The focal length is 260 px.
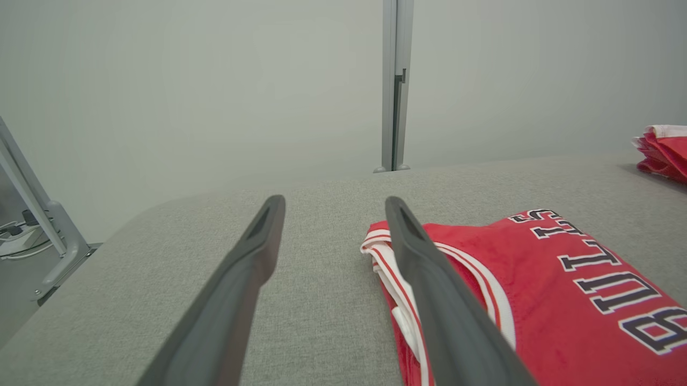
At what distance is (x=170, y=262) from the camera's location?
0.297 metres

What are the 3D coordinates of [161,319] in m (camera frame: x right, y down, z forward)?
(-0.163, 0.122, 0.229)

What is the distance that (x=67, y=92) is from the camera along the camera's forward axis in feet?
2.062

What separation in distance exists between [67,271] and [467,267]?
3.734 ft

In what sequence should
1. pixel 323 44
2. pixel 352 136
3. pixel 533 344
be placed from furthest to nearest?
pixel 352 136 > pixel 323 44 > pixel 533 344

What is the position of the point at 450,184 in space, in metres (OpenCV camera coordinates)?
(0.165, 0.000, 0.399)

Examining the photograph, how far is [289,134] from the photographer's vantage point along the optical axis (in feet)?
2.332

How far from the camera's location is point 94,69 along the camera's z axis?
60.8cm

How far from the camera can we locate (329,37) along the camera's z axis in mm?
604

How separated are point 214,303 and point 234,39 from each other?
683 mm

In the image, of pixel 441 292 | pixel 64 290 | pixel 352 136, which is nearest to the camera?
pixel 441 292

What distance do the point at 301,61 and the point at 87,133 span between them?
0.616m

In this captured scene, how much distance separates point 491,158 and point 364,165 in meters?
0.384

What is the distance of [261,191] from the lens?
454mm

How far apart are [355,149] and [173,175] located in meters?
0.533

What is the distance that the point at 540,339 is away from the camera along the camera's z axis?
0.170 meters

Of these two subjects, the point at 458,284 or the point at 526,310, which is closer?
the point at 458,284

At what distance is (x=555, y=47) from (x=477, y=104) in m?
0.227

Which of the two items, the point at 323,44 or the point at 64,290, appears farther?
the point at 323,44

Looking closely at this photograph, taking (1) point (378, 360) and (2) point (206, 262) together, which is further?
(2) point (206, 262)

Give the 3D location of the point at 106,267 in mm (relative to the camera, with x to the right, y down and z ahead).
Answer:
(-289, 102, 309)

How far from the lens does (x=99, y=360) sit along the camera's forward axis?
0.657 feet

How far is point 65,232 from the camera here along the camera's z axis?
31.52 inches
